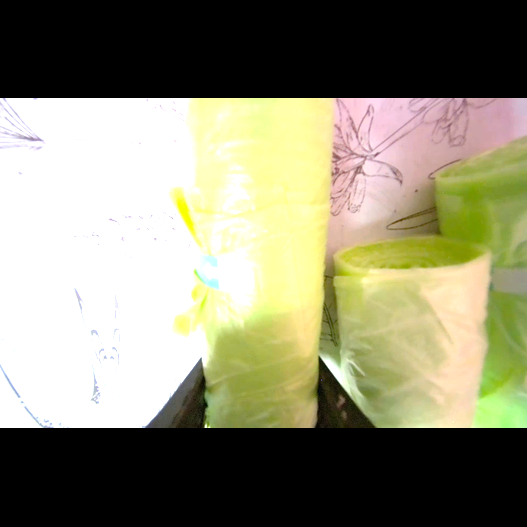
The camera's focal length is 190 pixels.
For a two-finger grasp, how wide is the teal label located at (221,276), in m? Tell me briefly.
About 0.010 meters across.
